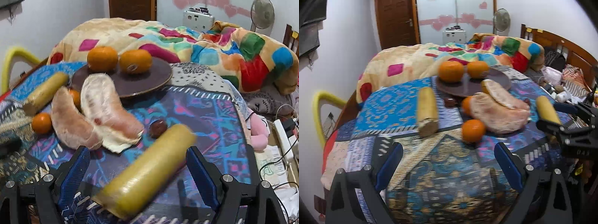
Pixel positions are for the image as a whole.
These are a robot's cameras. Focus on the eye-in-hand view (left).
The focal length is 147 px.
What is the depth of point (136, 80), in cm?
26.4
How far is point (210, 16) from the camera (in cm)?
123.4
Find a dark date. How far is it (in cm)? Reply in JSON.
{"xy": [158, 128], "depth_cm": 17.2}
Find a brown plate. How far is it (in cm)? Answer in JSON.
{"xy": [153, 78], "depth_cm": 26.6}
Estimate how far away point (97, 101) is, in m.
0.173
